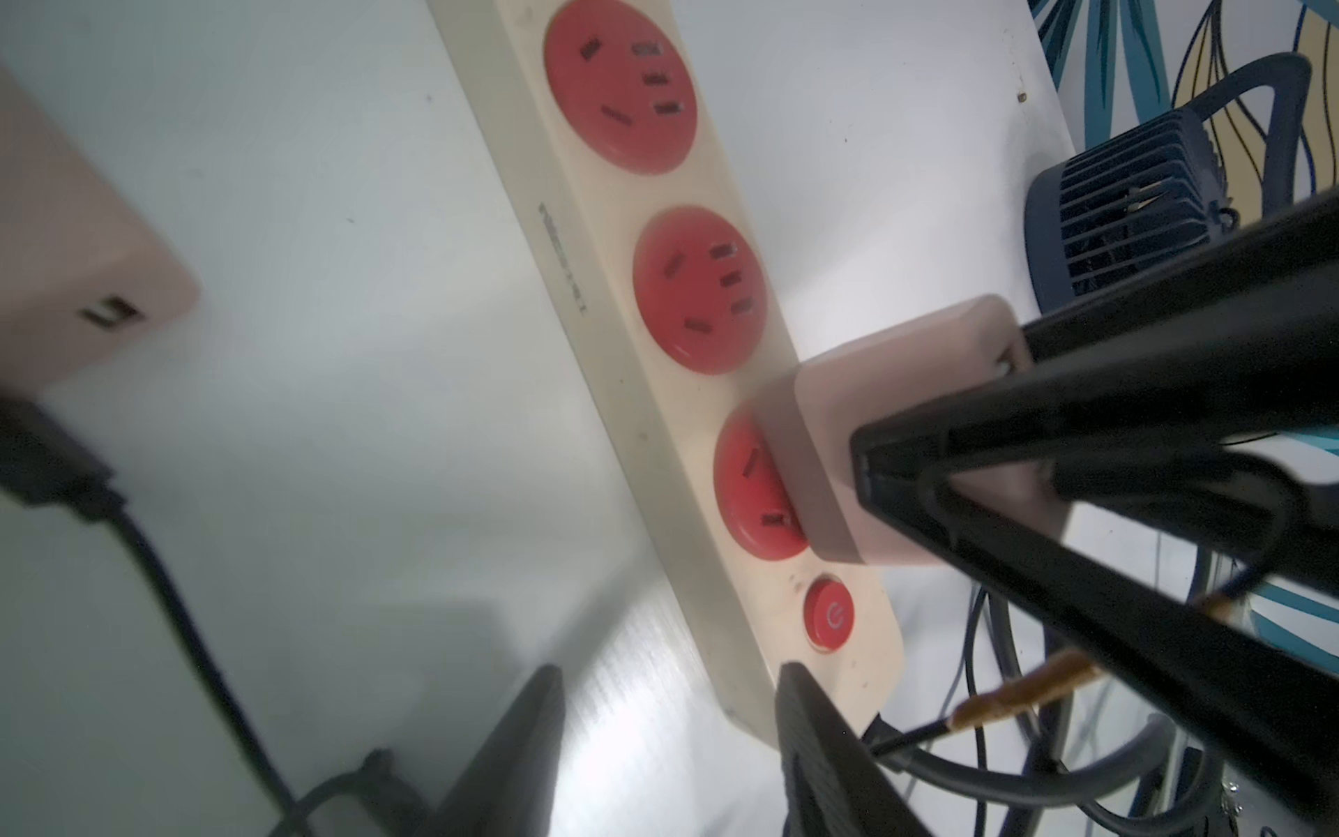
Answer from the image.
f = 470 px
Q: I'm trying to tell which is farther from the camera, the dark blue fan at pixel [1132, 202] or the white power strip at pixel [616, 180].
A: The dark blue fan
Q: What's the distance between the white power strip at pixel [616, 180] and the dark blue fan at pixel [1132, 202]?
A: 29.6 centimeters
